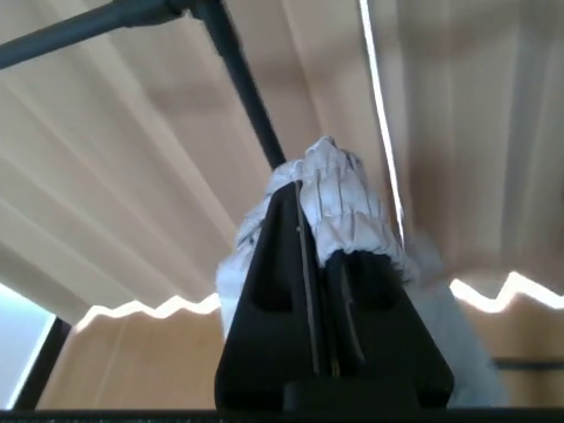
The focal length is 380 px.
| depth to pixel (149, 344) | 143 centimeters |
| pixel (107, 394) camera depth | 140 centimeters |
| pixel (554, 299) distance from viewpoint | 103 centimeters |
